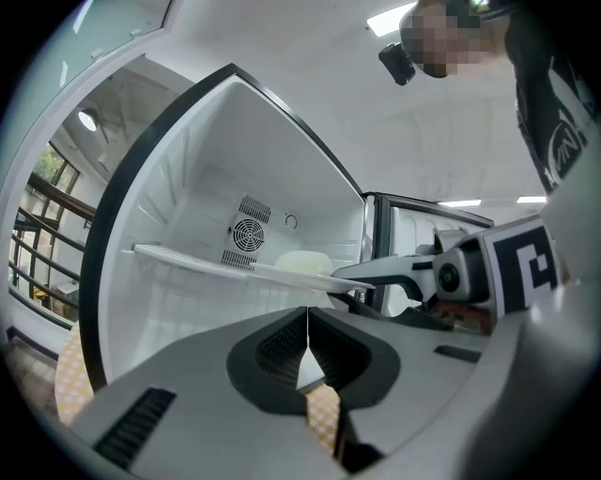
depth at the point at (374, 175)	306.0 centimetres
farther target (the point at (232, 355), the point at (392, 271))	the point at (392, 271)
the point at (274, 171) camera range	28.8 centimetres
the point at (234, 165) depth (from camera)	28.2 centimetres
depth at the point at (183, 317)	22.4 centimetres
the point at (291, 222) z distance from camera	43.9 centimetres
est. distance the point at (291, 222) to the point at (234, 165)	22.9 centimetres
